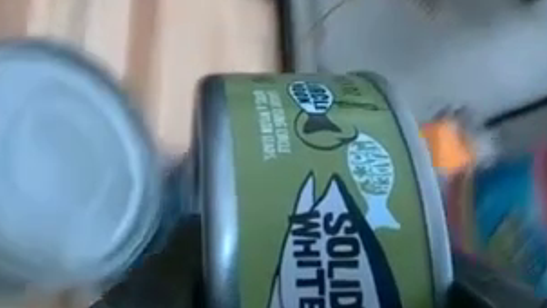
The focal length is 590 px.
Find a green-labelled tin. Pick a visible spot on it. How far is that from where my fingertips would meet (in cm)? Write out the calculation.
Where the fingertips would meet: at (308, 247), depth ≈ 10.9 cm
Green-labelled tin: at (326, 245), depth ≈ 8.2 cm
Forward = object depth − fingertip depth = 8.2 − 10.9 = -2.7 cm
Right of the fingertips ≈ 0.0 cm
Down from the fingertips ≈ -0.5 cm
Total distance = √(forward² + right² + down²) = √((-2.7)² + 0.0² + (-0.5)²) = 2.7 cm
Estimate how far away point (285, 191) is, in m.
0.085
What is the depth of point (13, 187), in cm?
18.2
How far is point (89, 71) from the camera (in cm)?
21.6
